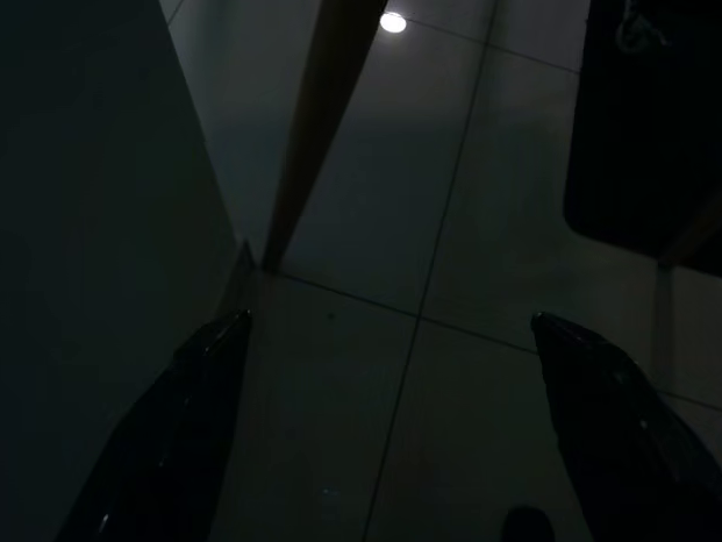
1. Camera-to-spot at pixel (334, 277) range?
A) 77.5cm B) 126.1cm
A) 77.5cm
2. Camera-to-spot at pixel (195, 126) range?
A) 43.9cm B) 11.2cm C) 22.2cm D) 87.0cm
A) 43.9cm
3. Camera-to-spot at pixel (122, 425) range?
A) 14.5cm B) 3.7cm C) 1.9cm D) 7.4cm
D) 7.4cm
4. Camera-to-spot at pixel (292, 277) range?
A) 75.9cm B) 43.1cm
A) 75.9cm
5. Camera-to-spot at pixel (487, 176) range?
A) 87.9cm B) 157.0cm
A) 87.9cm
